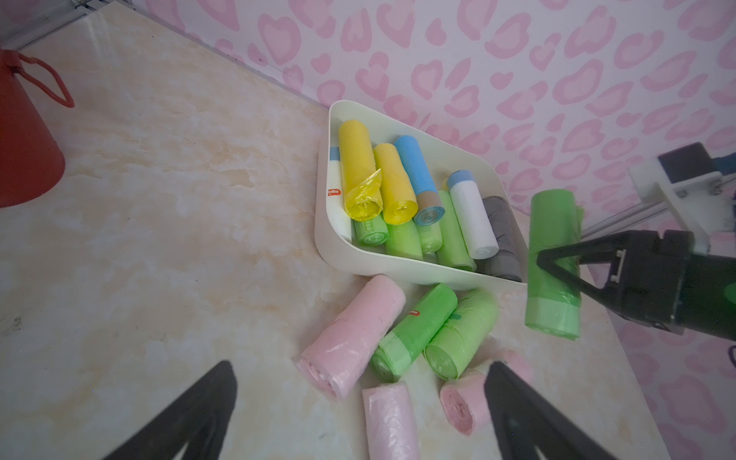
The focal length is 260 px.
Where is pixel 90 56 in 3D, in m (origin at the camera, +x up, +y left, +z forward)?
(0.210, 0.349, 0.332)

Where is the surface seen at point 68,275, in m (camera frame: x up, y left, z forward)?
(-0.038, 0.254, 0.223)

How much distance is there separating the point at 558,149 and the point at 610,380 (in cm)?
43.9

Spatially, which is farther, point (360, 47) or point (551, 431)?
point (360, 47)

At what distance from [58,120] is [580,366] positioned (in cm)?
83.2

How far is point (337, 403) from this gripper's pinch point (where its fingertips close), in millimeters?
212

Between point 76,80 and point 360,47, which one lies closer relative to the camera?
point 76,80

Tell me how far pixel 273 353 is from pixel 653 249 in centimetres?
32.8

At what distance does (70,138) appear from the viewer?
277 mm

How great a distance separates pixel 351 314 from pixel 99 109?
37.3 centimetres

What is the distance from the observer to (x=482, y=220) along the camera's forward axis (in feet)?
1.302

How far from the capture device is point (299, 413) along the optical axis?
25.0 cm

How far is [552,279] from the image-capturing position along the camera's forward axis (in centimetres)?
24.4

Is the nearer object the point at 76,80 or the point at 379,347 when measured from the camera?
the point at 379,347

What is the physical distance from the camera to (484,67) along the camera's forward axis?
45.0 centimetres

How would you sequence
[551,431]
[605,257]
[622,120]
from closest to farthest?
[551,431]
[605,257]
[622,120]

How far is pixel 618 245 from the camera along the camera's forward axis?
0.200 m

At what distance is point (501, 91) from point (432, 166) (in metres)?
0.172

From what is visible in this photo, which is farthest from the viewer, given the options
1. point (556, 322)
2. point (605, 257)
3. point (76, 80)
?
point (76, 80)

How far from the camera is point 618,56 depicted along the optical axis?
16.48 inches

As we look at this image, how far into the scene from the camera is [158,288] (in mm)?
248

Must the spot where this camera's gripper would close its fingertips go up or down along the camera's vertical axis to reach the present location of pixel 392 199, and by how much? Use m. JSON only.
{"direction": "up", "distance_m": 0.087}

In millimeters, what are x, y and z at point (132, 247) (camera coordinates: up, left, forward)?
(-17, 225, 255)

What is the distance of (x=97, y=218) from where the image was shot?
0.253m

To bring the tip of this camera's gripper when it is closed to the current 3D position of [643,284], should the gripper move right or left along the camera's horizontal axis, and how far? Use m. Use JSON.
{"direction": "right", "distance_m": 0.202}

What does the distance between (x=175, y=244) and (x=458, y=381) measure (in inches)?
13.72

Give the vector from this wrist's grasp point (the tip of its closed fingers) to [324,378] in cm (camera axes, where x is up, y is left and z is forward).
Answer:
(-8.5, 3.5, 15.4)
